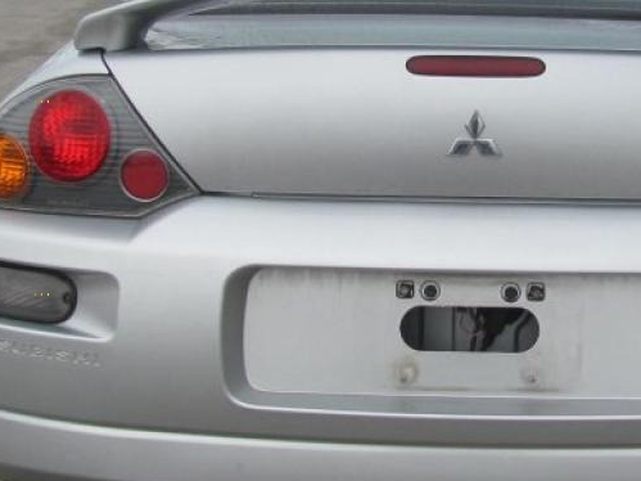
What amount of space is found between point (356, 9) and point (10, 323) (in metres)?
0.87

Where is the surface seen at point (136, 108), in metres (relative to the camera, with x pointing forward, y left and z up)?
(1.99, 0.31, 0.22)

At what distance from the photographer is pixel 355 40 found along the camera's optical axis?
200 cm

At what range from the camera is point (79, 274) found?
6.47 ft

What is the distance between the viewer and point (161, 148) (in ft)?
6.46

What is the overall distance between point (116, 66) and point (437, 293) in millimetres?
692

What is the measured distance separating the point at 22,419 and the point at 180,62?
2.15 feet

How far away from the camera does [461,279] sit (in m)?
1.86

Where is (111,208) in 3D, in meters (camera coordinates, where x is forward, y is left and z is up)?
(2.00, 0.35, 0.05)

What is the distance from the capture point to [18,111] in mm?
2098

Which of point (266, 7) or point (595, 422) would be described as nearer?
point (595, 422)

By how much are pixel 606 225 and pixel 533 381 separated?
0.28 meters

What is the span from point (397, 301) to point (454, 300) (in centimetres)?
9

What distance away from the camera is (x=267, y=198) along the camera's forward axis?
76.6 inches

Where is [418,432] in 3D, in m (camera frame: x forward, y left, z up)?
(1.87, -0.16, -0.30)

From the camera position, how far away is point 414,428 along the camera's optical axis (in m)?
1.87

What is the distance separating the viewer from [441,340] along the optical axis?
190 centimetres

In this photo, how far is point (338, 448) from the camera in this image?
1893 mm

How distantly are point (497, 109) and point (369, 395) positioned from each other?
0.51m

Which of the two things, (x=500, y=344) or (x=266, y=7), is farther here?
(x=266, y=7)

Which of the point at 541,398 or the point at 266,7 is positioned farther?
the point at 266,7
